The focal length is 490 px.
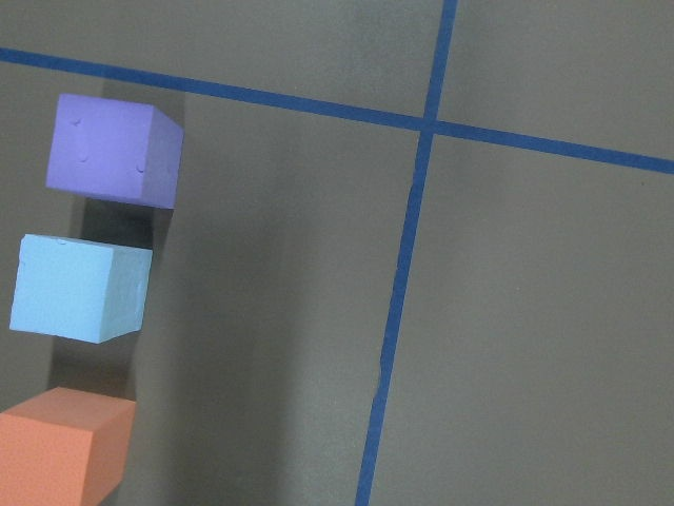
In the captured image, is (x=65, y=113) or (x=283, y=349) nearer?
(x=65, y=113)

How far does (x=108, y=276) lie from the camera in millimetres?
298

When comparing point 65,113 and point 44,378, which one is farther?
point 44,378

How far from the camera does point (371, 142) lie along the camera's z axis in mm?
365

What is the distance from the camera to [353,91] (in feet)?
1.199

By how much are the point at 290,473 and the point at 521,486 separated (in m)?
0.173

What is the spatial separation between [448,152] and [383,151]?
0.048 meters

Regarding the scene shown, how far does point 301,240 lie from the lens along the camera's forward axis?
14.34 inches

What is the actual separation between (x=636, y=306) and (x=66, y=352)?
428mm

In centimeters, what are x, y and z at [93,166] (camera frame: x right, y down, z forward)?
(-15.4, -5.4, 30.5)

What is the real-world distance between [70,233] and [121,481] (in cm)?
19.0

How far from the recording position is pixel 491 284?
1.190ft

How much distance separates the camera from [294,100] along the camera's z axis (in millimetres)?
365

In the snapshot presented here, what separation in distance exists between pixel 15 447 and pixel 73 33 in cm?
29.5

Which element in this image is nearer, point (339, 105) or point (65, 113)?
point (65, 113)

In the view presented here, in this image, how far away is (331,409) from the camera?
362 millimetres

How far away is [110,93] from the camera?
367mm

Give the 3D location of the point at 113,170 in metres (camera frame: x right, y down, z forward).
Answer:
(-0.141, -0.051, 0.305)

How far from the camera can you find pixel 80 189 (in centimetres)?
30.6

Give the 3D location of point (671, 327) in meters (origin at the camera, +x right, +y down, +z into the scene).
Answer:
(0.249, 0.057, 0.361)

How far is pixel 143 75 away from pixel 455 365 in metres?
0.320
